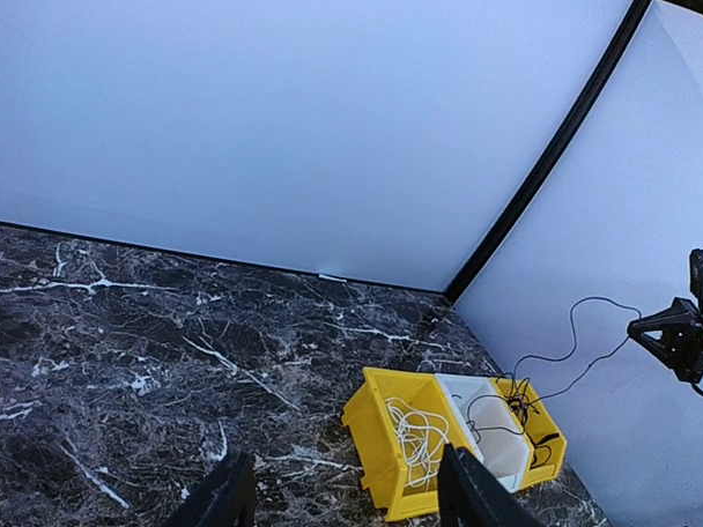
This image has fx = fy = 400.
point (47, 94) depth from viewpoint:
37.1 cm.
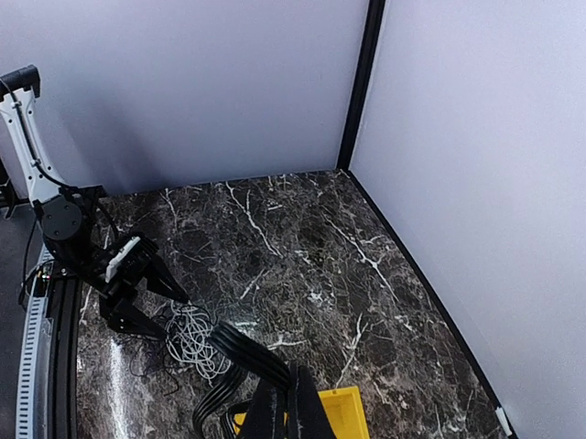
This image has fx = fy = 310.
point (464, 294) depth from viewpoint:
54.7 cm.
